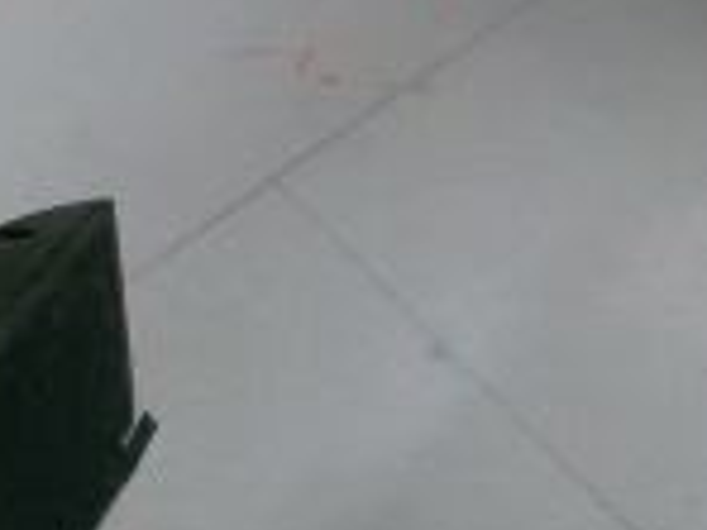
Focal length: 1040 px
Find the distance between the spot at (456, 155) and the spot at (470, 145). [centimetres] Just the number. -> 0.3
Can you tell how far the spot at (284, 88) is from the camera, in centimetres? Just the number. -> 18.9
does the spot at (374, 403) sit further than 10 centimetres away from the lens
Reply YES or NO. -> YES
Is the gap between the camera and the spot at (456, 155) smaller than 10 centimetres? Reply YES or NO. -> NO
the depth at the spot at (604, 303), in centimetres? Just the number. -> 16.4
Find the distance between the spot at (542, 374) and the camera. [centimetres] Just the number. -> 15.8
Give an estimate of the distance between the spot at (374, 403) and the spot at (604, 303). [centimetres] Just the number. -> 4.1
